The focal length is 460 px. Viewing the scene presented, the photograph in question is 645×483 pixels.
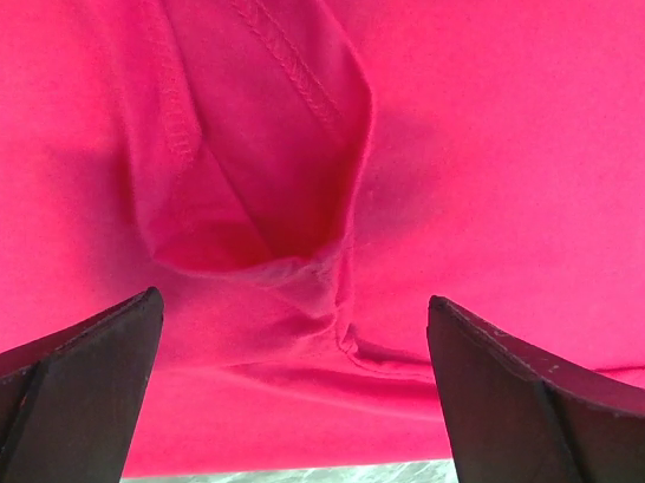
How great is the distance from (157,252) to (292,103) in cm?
6.8

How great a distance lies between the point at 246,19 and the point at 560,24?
10.9 cm

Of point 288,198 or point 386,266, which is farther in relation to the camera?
point 386,266

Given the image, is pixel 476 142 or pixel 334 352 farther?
pixel 334 352

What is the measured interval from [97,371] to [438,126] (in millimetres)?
134

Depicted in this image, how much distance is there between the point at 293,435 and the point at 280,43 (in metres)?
0.188

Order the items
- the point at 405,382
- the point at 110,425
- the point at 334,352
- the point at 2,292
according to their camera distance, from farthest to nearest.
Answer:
the point at 405,382
the point at 334,352
the point at 2,292
the point at 110,425

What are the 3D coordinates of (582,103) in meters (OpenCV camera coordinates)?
(0.102, -0.054, 0.182)

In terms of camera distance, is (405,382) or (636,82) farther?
(405,382)

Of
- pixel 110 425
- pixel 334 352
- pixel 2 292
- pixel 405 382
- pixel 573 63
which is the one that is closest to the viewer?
pixel 110 425

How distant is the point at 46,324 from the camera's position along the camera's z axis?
15.9cm

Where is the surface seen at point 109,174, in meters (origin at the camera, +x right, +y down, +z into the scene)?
(-0.066, -0.021, 0.141)

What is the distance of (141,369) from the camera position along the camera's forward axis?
131mm

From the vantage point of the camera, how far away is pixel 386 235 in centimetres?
18.6

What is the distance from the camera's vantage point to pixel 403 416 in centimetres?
24.3

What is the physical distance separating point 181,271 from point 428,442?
0.198 metres

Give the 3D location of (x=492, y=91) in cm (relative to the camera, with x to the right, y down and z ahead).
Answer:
(6.1, -5.4, 16.7)

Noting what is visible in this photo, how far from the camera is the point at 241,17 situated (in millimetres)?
130

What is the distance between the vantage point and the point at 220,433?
220 mm

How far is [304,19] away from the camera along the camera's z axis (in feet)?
0.446

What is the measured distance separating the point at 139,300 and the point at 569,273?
0.207 m

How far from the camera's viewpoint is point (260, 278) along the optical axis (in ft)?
0.540

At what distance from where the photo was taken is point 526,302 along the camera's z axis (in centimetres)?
23.8
